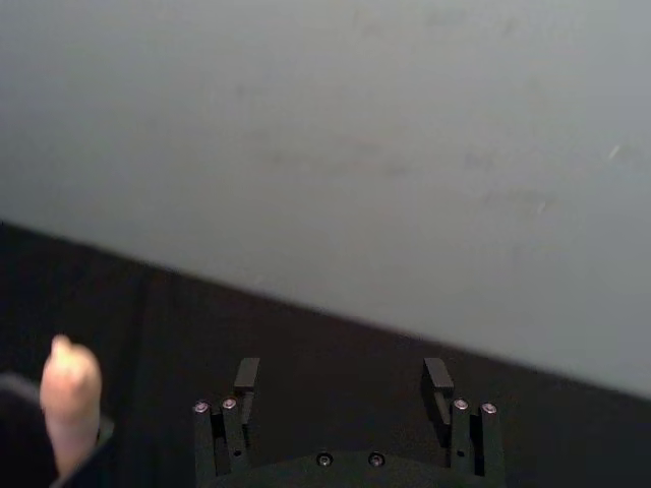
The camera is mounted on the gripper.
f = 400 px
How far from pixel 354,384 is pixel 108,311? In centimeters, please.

Best guess: 26.2 centimetres.

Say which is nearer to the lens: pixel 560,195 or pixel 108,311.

Pixel 560,195, it seems.

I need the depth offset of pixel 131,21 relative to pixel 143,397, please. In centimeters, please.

Approximately 6.0 centimetres.

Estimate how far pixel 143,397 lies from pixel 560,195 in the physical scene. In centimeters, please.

Around 37.5 centimetres, point to point.

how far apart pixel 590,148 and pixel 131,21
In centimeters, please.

That's roughly 42.3 centimetres.

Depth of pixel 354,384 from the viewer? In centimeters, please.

I'd say 34.7 centimetres.

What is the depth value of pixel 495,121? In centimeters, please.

Roughly 31.1 centimetres from the viewpoint.

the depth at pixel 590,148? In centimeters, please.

Around 29.6 centimetres.

